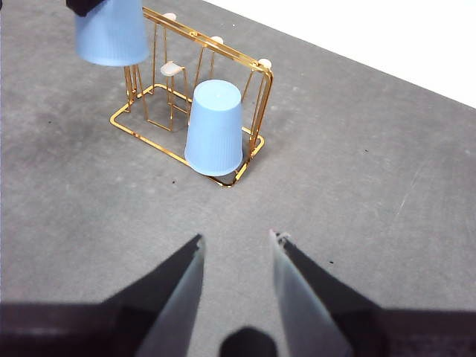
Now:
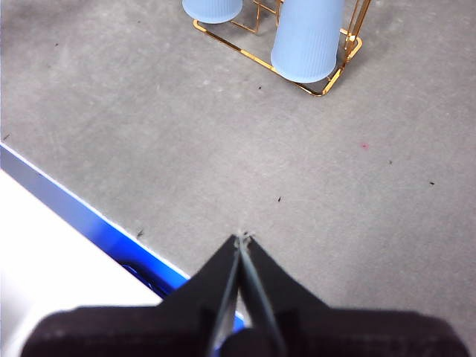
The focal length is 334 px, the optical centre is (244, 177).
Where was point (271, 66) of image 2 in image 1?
[185, 161]
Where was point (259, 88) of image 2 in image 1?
[173, 182]
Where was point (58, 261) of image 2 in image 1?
out of view
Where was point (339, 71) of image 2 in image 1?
[245, 165]
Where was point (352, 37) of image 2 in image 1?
[254, 136]
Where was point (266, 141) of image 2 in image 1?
[181, 234]
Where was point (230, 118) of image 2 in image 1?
[144, 213]
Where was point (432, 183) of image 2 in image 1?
[331, 262]
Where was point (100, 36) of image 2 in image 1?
[6, 136]
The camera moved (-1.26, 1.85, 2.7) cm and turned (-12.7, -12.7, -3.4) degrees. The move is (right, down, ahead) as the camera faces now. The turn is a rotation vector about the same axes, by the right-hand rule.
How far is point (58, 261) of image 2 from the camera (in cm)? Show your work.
In image 1: out of view, so can't triangulate
Estimated depth ≈ 35.9 cm
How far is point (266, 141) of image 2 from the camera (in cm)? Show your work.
In image 1: (181, 234)
Lens distortion: small
Corrected for the turn = (181, 234) rotated by (12.7, 12.7, 3.4) degrees = (255, 157)
Shift in y = 157 - 141 = 16 px
Pixels from centre = 157 - 177 = -20 px
Depth = (focal length × move down - pixels from centre × move ahead) / shift = (334 × 1.85 - (-20) × 2.7) / 16 = (617.9 - (-54)) / 16 = 671.9 / 16 = 42.0 cm
